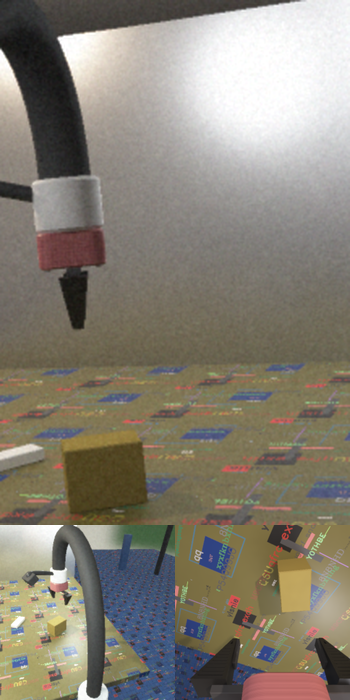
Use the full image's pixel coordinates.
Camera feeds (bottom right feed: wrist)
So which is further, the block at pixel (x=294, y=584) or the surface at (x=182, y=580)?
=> surface at (x=182, y=580)
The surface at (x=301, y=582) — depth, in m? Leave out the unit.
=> 0.231
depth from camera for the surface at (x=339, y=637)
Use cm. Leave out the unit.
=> 36.5
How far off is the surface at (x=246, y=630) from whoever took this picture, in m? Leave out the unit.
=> 0.367
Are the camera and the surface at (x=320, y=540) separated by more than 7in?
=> Yes.
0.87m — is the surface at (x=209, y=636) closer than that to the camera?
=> Yes.
